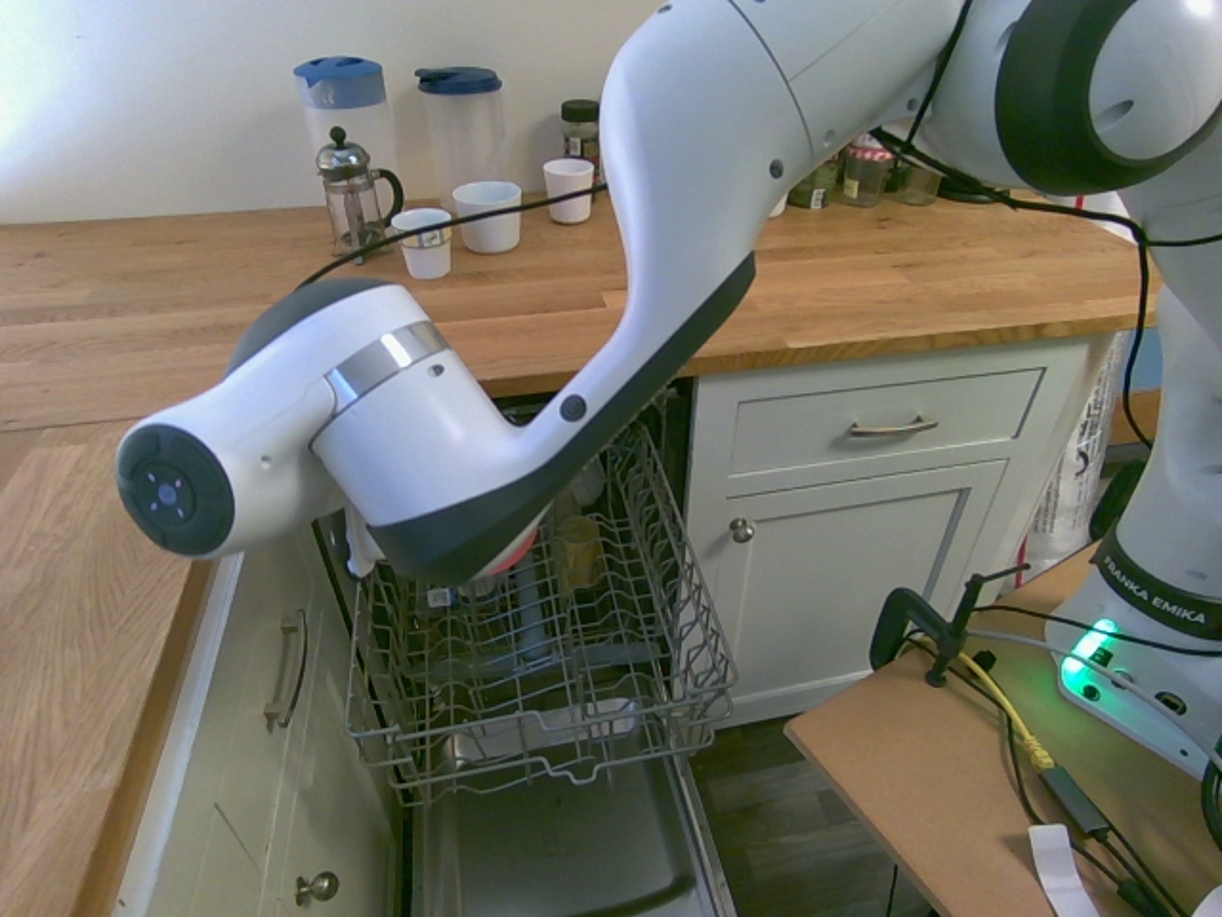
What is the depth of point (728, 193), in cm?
33.5
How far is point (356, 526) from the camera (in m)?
0.542
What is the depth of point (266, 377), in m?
0.368
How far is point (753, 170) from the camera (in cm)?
33.3
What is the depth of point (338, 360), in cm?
37.3
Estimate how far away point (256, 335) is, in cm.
38.9
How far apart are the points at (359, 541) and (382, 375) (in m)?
0.208
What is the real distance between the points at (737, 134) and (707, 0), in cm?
5.7
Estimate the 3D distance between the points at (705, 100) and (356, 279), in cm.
20.1
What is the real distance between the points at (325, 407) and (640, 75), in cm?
21.9
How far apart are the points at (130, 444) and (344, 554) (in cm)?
19.2
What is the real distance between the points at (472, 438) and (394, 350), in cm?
6.0
